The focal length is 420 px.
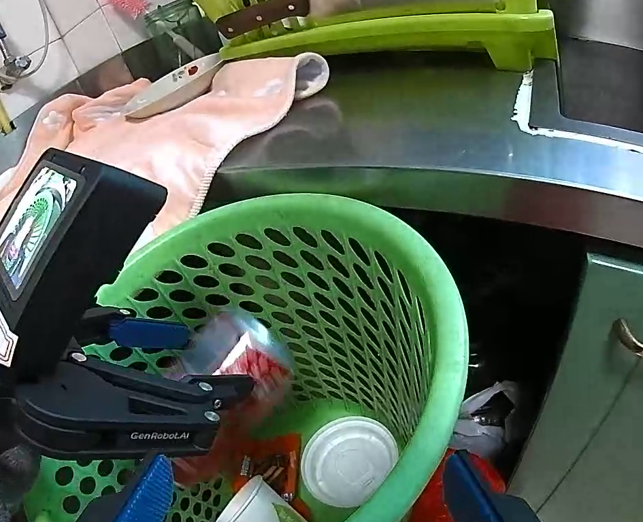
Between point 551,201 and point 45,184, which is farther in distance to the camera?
point 551,201

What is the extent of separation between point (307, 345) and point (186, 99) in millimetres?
395

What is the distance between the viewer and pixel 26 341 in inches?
4.34

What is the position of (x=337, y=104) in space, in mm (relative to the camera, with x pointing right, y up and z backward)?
(16, 144, -363)

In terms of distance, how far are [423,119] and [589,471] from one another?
15.49 inches

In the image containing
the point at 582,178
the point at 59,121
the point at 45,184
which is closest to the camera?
the point at 45,184

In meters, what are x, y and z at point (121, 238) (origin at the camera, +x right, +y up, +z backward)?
(-0.067, 0.010, -0.130)

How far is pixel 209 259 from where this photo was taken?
320mm

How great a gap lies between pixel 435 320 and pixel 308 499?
0.865 feet

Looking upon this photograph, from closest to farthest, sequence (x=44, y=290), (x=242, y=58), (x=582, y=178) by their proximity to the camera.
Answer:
(x=44, y=290) < (x=582, y=178) < (x=242, y=58)

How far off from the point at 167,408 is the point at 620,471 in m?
0.448

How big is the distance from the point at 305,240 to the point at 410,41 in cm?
25.8

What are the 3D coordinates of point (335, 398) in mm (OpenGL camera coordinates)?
(15, -141, -413)

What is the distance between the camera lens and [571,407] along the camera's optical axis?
302mm

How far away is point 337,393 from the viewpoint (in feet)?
1.347

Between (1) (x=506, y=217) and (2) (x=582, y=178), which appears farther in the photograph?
(1) (x=506, y=217)

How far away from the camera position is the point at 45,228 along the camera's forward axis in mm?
120

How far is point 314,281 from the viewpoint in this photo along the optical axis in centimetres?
32.2

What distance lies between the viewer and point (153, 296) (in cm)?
31.4

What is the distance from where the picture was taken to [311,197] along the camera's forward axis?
0.283 metres

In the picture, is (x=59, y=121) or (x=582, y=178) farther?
(x=59, y=121)

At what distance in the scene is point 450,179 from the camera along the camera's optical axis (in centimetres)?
23.6

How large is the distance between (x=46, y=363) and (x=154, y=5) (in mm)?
740
